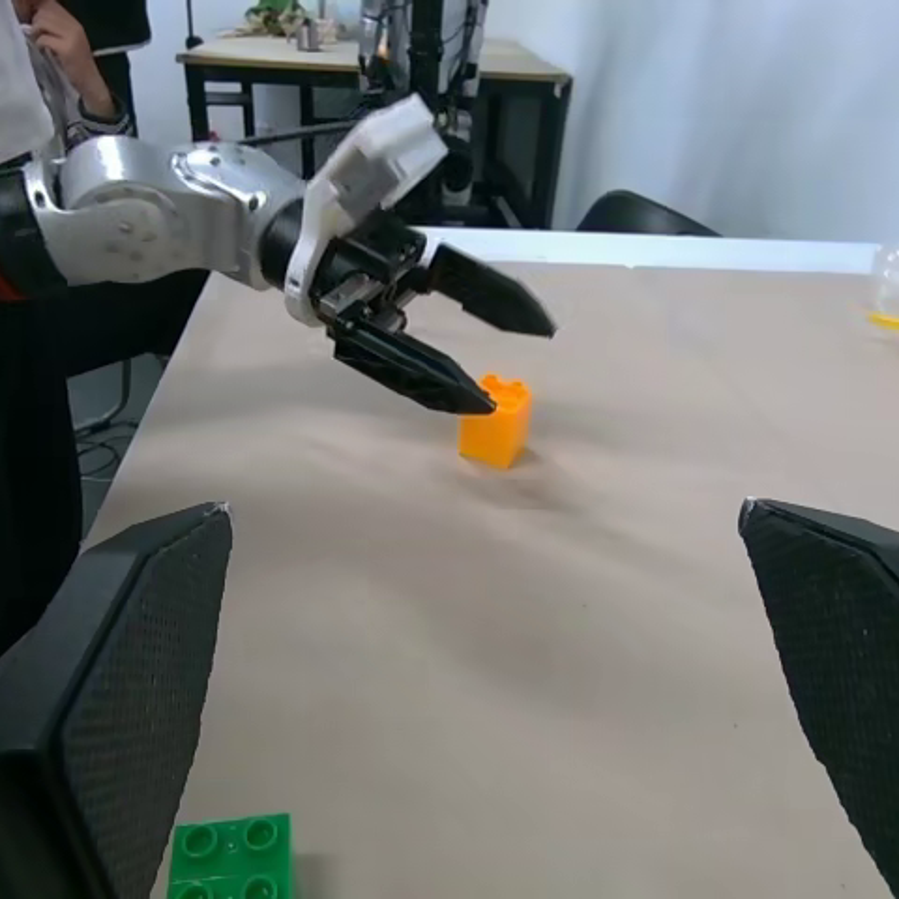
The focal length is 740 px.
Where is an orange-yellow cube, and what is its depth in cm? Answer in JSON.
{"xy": [491, 439], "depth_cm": 39.8}
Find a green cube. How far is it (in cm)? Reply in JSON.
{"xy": [225, 860], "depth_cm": 18.7}
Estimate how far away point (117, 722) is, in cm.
6.5
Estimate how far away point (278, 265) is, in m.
0.350
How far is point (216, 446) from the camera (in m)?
0.405
